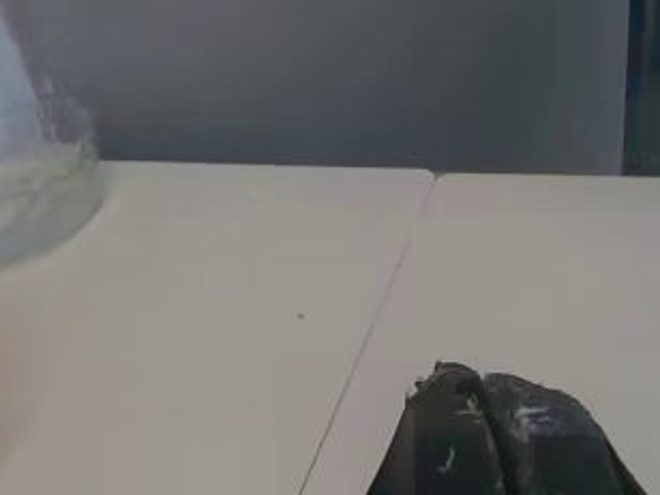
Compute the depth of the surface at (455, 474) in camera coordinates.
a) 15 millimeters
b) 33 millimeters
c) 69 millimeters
c
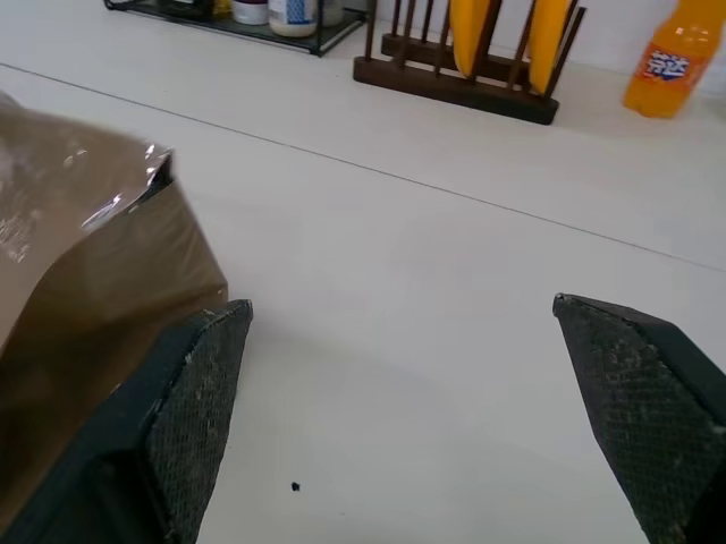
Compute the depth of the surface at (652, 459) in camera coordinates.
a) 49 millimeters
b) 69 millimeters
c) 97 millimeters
b
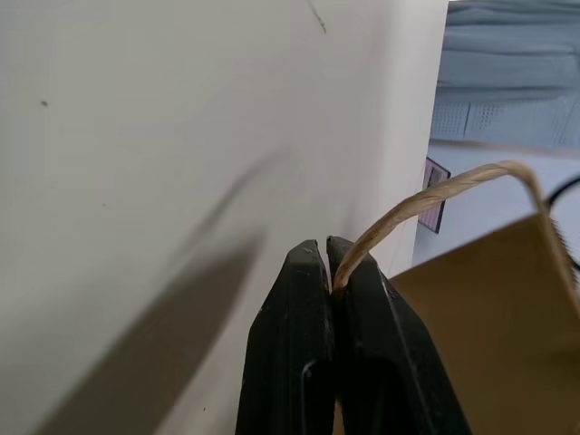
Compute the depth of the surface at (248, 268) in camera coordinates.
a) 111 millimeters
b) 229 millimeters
a
